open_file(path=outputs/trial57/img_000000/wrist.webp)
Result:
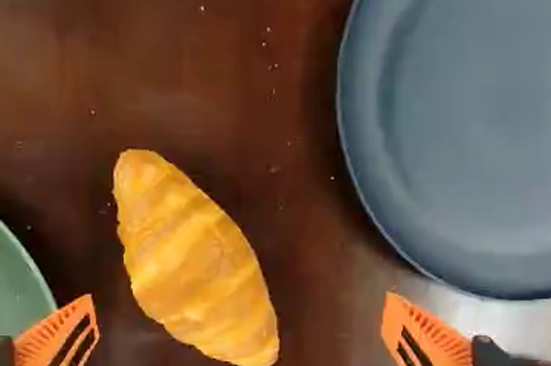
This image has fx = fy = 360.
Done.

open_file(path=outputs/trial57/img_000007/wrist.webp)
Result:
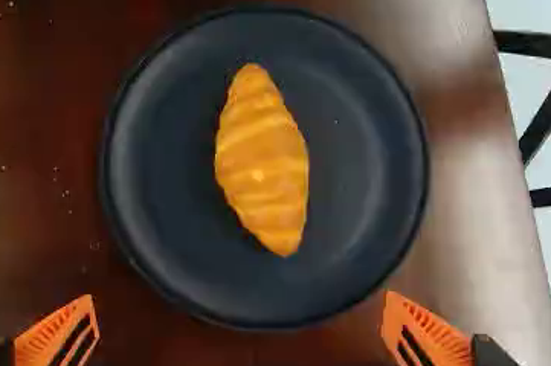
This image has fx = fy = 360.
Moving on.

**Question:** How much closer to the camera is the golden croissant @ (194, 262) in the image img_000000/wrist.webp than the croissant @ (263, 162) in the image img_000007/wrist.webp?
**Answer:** 7.1 cm.

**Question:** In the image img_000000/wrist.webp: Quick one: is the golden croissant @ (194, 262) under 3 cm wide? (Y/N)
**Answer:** N.

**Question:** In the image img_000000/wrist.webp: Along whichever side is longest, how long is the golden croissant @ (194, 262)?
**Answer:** 12.1 cm.

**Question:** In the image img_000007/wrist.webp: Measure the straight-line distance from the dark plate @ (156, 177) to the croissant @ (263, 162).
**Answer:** 9.1 cm.

